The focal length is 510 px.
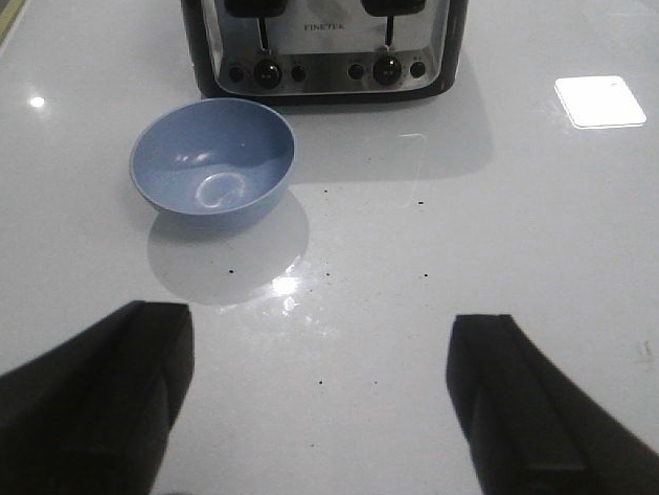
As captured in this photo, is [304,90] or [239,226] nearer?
[239,226]

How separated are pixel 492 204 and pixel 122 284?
1.047 feet

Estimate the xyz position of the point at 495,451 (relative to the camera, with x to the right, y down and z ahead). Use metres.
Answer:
(0.026, 0.032, 0.084)

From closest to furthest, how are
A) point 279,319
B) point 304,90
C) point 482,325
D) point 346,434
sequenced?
point 482,325 < point 346,434 < point 279,319 < point 304,90

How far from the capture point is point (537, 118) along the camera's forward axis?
1.701 ft

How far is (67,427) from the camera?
0.077 m

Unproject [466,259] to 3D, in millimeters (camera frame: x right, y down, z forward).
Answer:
(112, 9, 422)

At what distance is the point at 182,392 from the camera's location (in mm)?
107

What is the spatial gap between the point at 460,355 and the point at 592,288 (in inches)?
13.73

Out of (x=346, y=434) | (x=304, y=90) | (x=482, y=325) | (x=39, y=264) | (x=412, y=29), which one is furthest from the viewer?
(x=304, y=90)

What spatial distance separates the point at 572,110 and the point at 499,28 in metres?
0.158

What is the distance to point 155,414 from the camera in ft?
0.287

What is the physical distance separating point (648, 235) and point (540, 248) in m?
0.091

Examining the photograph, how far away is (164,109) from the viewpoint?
539mm

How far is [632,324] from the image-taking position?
15.14 inches

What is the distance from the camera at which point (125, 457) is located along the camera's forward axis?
0.075 m

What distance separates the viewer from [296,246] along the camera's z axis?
0.432m

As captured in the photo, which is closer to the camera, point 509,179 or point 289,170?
point 289,170

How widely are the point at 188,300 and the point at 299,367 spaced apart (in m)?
0.105

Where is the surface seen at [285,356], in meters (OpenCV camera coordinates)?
(-0.032, 0.079, 0.376)

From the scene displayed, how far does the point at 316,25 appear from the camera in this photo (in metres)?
0.460

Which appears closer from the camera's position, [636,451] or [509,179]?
[636,451]
